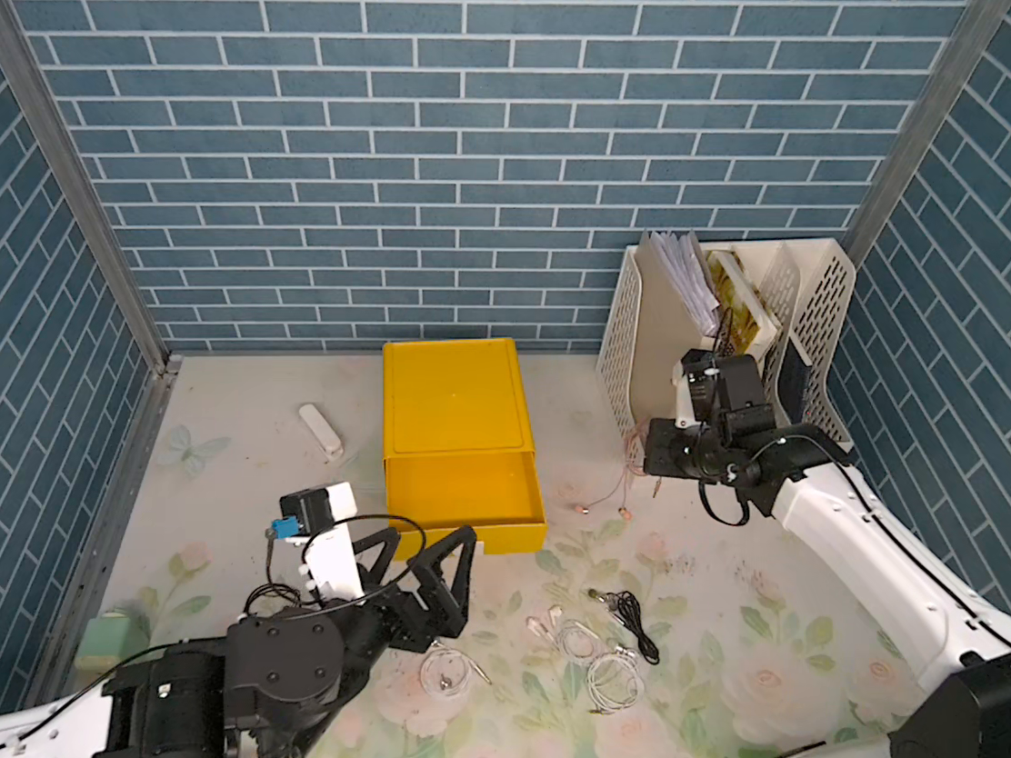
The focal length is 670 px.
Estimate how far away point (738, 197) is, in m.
1.03
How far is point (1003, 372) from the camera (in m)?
0.81
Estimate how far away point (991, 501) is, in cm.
82.1
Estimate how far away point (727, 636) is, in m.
0.91
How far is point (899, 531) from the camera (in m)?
0.51
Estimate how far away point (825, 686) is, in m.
0.87
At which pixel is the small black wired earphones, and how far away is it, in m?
(624, 604), 0.922 m
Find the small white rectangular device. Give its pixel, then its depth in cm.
(325, 434), 108.3 cm
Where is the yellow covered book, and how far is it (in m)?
(747, 324), 0.912 m
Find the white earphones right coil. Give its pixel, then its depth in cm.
(615, 680), 85.8 cm
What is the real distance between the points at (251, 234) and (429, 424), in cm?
47.9
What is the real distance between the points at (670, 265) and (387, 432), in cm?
45.6
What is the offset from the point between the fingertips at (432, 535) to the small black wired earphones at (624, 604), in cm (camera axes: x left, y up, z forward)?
-25.4, -15.5, 33.3
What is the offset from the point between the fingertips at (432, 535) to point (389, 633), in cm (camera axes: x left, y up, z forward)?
3.0, -6.0, -8.0
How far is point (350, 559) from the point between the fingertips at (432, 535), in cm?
11.0
